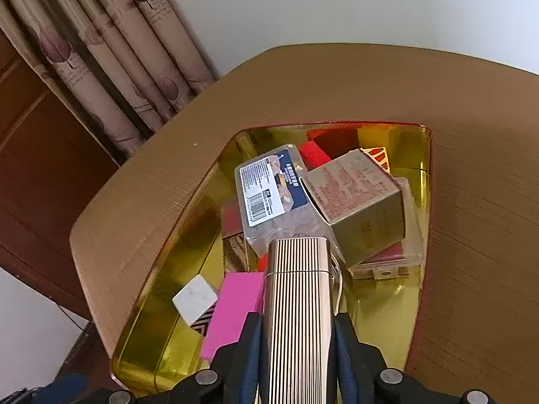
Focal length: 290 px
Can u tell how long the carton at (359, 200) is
59 millimeters
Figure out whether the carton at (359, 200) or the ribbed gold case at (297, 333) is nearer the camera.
the ribbed gold case
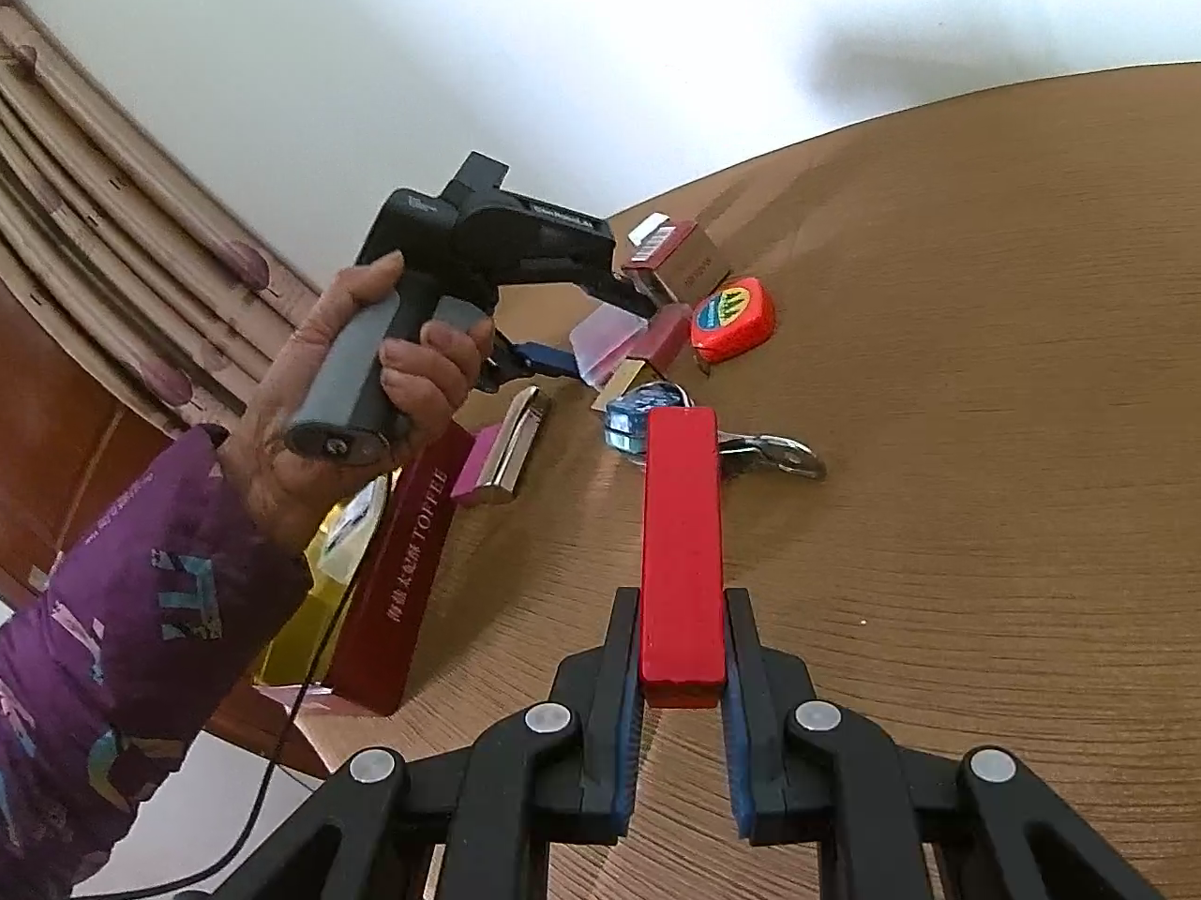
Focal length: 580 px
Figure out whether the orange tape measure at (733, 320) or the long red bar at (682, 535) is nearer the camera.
the long red bar
